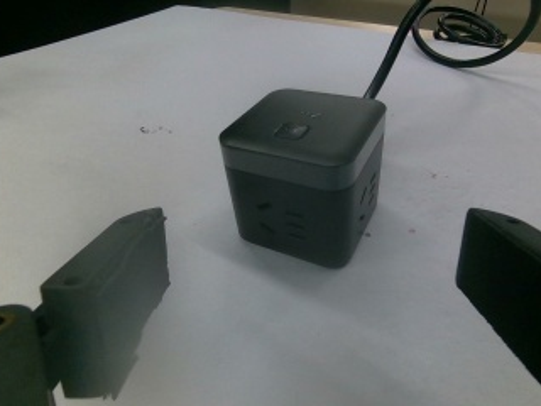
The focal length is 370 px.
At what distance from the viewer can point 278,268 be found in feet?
0.56

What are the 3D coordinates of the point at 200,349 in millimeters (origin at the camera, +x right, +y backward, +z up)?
(-27, -143, -57)

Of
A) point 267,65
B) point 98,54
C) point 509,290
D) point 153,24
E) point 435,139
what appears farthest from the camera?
point 153,24

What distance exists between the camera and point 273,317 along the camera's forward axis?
151 mm

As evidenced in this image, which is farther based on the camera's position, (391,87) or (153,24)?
(153,24)

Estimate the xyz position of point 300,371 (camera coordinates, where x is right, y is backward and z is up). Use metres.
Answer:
(0.011, -0.133, -0.061)

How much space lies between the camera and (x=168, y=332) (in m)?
0.15

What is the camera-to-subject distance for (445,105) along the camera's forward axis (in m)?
0.28

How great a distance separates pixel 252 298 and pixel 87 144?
19.9cm

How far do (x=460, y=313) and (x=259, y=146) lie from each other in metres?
0.10

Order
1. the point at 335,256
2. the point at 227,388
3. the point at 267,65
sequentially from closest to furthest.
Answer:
the point at 227,388 < the point at 335,256 < the point at 267,65

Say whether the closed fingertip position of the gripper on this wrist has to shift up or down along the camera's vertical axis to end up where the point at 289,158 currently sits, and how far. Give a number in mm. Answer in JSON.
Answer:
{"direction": "up", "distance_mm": 23}

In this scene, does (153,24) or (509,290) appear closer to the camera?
(509,290)

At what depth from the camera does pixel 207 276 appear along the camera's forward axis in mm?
171

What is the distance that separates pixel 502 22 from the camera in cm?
125.4

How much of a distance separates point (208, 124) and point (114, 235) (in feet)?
0.71

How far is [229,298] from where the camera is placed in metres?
0.16

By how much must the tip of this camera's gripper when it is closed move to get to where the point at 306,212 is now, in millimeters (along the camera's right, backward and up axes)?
(4, -39, 3)

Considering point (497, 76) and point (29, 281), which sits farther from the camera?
point (497, 76)

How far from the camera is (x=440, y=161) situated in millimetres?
222

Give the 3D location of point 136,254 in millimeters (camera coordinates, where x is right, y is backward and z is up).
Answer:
(-29, -80, -11)

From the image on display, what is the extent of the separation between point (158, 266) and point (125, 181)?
0.534 ft

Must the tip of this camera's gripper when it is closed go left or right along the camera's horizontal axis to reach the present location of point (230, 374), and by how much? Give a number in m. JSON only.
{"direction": "left", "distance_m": 0.026}

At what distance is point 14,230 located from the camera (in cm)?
20.9

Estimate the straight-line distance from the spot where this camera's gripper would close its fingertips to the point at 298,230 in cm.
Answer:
4.9

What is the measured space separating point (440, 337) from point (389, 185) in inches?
3.76

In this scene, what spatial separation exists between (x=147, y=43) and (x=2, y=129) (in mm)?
233
